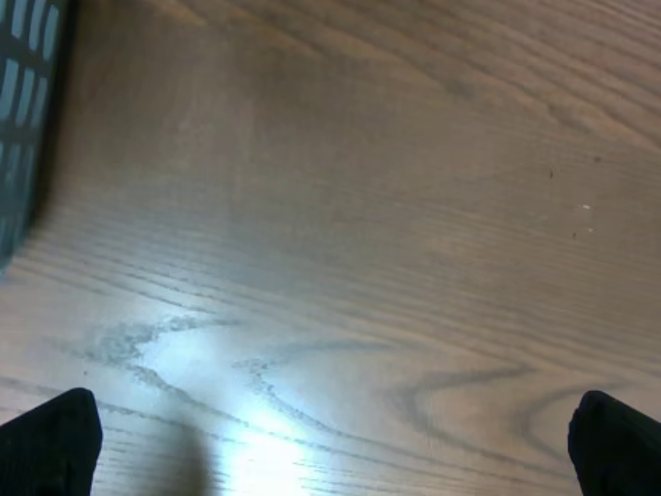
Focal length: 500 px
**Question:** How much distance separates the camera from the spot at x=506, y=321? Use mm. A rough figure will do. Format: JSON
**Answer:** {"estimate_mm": 366}

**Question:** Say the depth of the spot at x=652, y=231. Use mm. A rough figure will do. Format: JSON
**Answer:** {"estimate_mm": 376}

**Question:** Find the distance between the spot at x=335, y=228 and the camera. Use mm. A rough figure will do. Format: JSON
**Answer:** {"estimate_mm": 337}

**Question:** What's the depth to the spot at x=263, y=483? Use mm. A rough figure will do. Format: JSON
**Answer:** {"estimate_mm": 351}

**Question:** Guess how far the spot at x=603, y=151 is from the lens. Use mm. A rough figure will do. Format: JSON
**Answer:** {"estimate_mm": 361}

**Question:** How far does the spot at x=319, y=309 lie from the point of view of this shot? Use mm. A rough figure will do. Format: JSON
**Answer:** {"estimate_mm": 342}

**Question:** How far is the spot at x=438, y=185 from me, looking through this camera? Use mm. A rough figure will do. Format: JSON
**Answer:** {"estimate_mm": 344}

